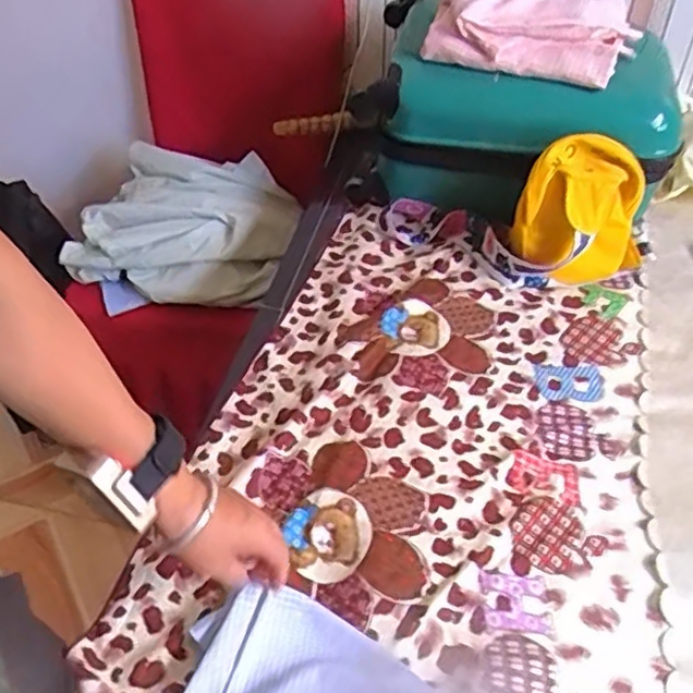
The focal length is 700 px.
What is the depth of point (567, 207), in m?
0.818
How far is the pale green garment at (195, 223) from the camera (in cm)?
124.4
